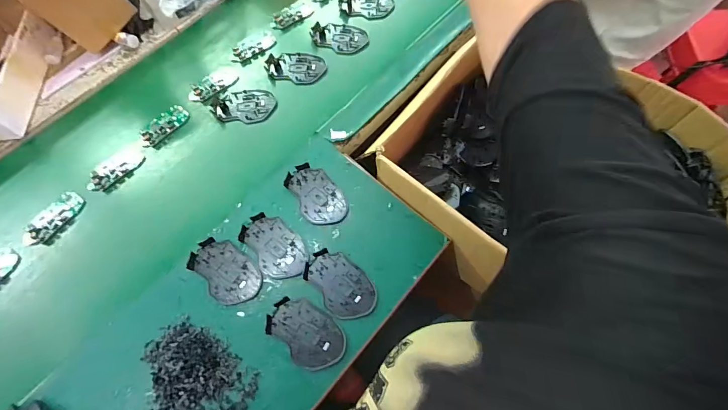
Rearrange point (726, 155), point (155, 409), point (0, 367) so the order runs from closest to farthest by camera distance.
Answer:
point (155, 409), point (0, 367), point (726, 155)

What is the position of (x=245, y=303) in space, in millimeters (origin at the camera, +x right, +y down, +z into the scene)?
(-175, 146, 520)

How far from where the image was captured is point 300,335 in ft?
1.64

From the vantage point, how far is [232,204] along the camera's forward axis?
0.58 metres

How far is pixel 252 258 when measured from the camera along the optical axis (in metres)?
0.55

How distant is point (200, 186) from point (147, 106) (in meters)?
0.23

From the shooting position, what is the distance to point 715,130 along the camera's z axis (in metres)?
0.57

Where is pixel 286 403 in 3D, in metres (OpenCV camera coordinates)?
(-0.104, 0.266, 0.472)

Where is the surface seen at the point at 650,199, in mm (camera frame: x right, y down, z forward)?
(151, -3, 186)

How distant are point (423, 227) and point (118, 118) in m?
0.61

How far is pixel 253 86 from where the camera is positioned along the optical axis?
687 mm

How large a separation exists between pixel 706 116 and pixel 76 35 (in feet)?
3.69

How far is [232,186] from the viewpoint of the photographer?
60.5 centimetres

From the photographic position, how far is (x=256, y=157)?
0.63 meters

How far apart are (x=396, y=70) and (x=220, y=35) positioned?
1.319 ft

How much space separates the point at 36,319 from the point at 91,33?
525 mm

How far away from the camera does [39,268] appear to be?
56.4 cm

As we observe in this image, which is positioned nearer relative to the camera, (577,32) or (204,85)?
(577,32)

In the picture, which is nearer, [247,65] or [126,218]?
[126,218]

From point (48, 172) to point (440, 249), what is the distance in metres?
0.71

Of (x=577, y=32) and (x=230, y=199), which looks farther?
(x=230, y=199)

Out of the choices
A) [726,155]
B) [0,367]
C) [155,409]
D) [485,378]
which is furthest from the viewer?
[726,155]

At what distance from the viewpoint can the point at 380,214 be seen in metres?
0.57
